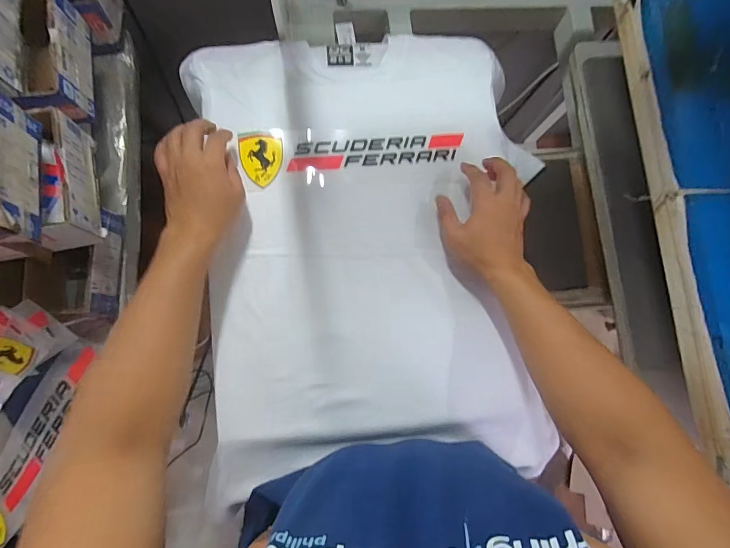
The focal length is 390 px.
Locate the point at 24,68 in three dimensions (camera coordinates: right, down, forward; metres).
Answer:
(-0.499, -0.301, 0.566)

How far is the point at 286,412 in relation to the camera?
1.559 feet

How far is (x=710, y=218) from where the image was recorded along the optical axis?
42.7 cm

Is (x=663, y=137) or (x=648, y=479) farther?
(x=663, y=137)

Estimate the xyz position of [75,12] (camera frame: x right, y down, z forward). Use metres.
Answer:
(-0.419, -0.378, 0.558)

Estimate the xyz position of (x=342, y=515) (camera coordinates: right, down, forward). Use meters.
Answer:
(-0.016, 0.172, 0.276)

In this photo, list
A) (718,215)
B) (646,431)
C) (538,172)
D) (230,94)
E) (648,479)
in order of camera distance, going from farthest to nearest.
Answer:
(538,172)
(230,94)
(718,215)
(646,431)
(648,479)

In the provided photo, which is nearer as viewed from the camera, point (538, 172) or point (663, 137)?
point (663, 137)

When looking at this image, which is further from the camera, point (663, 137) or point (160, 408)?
point (663, 137)

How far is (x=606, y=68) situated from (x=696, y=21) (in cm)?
11.7

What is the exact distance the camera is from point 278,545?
244mm

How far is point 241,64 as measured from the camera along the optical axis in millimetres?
554

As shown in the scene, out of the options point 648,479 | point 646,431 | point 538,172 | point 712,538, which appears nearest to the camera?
point 712,538

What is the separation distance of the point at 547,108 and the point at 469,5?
591 millimetres

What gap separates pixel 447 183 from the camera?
1.775ft

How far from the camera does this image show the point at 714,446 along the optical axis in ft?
1.373

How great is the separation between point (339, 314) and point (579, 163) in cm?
48.7

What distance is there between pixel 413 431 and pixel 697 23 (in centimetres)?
60.2

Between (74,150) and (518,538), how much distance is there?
637mm

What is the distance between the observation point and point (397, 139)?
544mm

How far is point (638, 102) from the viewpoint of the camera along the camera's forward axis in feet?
1.614

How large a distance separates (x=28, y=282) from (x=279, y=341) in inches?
14.91

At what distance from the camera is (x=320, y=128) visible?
53.9cm
